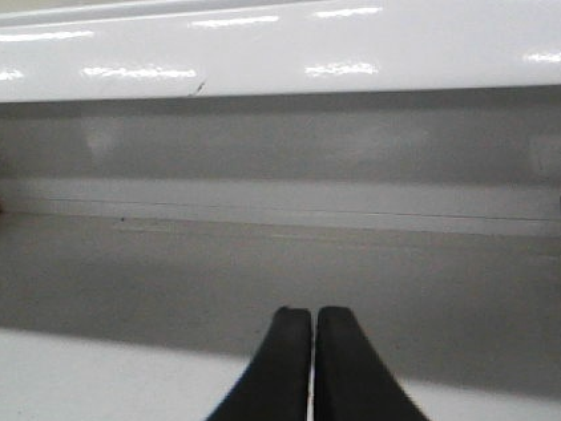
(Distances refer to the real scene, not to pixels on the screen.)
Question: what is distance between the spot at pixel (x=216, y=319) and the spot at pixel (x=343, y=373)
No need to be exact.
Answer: 494 millimeters

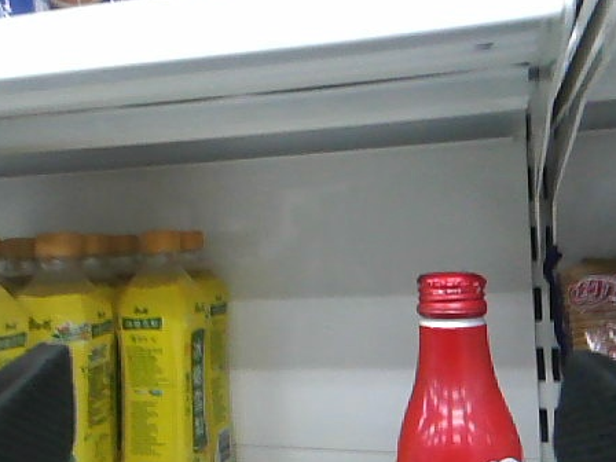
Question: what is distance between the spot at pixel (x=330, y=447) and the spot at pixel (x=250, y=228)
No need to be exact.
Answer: 211 millimeters

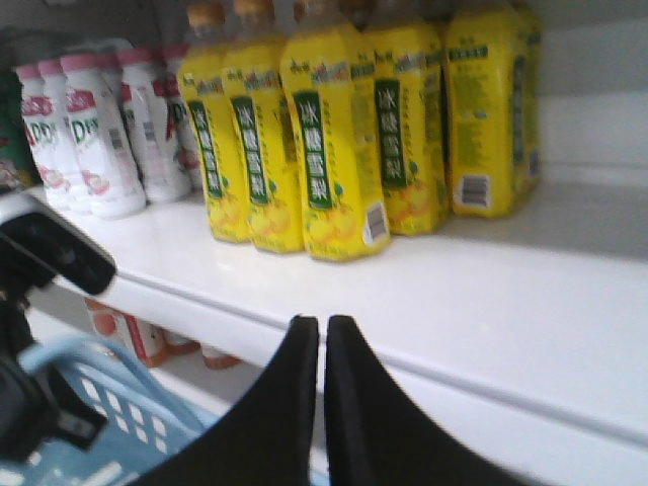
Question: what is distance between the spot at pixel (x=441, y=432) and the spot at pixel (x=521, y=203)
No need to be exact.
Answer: 432 millimeters

